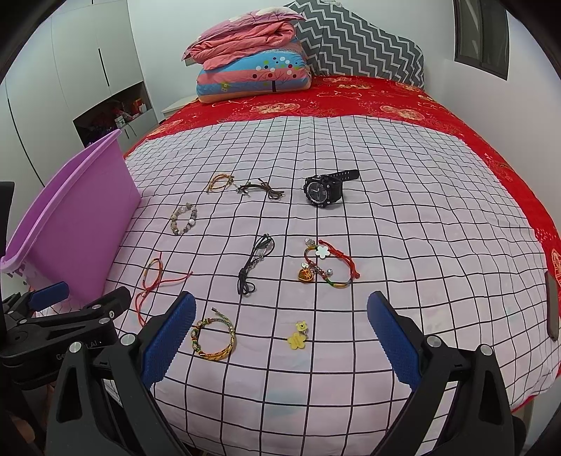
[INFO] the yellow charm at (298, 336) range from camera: 23cm.
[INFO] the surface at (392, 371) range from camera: 18cm.
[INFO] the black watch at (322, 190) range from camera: 35cm.
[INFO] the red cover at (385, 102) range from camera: 84cm.
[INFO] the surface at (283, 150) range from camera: 52cm.
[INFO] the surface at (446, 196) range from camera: 35cm.
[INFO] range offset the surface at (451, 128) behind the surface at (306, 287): 36cm.
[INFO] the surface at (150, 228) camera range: 37cm.
